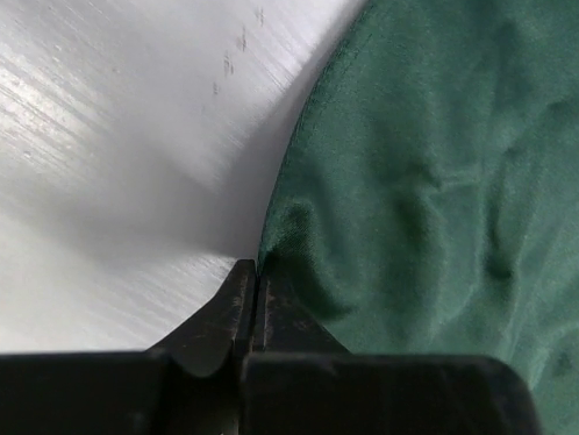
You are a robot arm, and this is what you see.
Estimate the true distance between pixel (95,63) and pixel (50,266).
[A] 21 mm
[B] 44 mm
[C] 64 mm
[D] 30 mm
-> C
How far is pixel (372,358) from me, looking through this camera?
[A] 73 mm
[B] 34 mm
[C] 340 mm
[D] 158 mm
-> B
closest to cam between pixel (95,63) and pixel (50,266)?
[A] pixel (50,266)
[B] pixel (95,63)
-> B
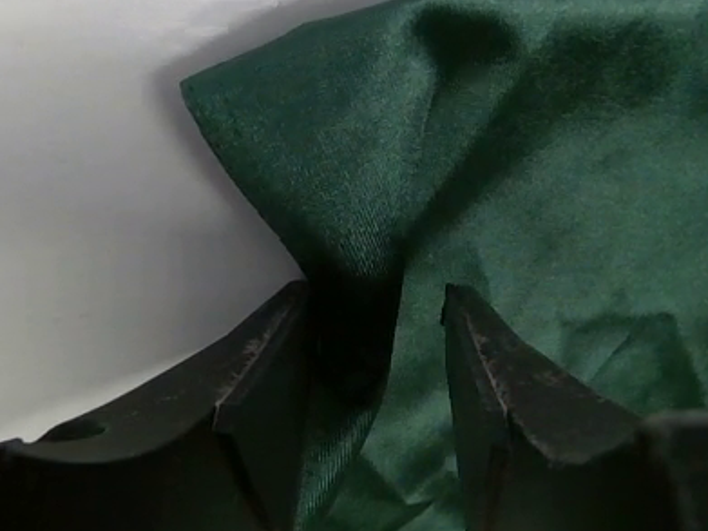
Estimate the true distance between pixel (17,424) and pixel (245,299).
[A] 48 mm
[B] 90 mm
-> A
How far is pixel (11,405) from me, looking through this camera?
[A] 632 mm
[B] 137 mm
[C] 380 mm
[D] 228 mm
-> B
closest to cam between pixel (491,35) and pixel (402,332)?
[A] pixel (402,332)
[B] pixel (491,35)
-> B
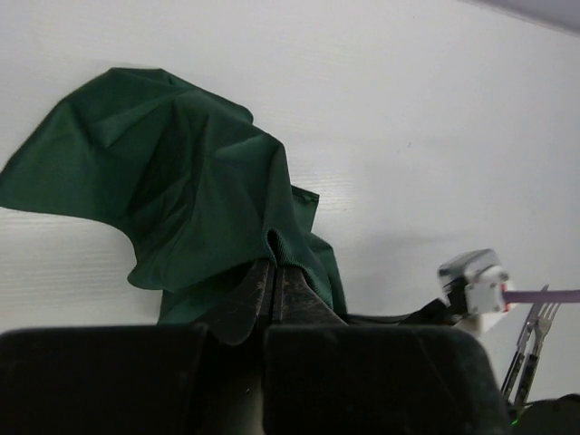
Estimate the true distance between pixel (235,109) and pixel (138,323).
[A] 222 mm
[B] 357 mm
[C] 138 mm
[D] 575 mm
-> A
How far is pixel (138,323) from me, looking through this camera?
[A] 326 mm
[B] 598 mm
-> A
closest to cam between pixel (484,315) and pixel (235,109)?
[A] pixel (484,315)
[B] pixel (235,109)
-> A
